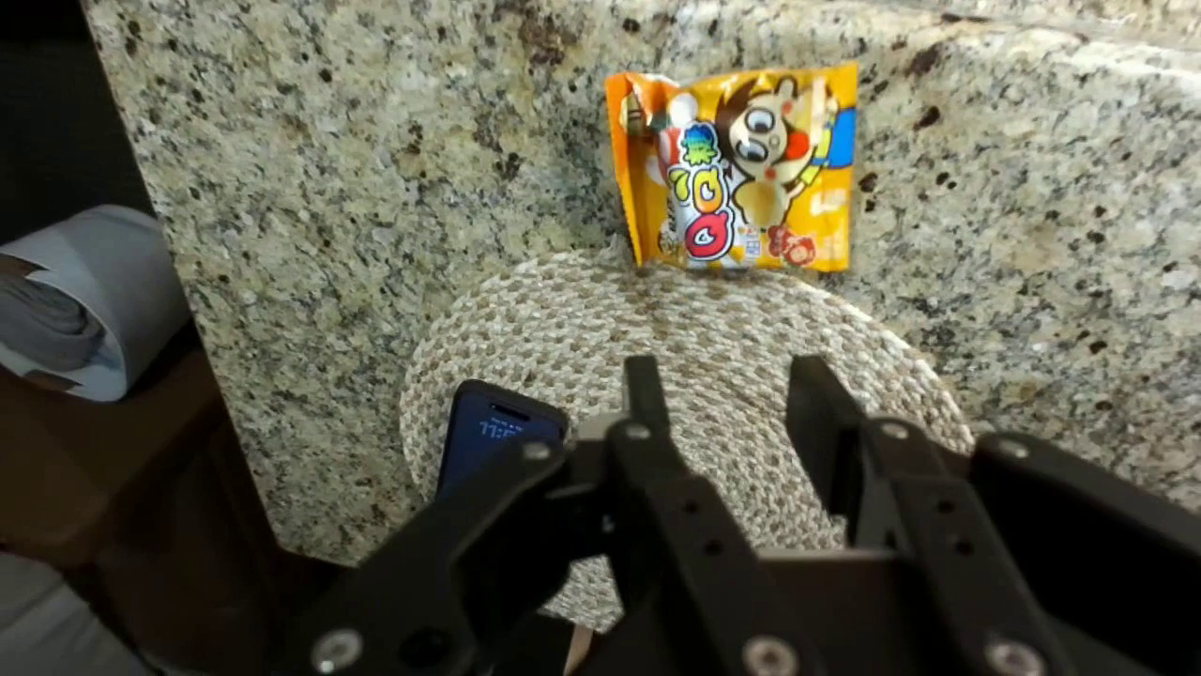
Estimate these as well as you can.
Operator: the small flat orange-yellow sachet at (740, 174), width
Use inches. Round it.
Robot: 4 inches
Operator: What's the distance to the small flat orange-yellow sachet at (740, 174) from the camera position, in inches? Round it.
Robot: 12 inches
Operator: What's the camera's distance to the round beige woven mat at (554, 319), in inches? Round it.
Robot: 16 inches
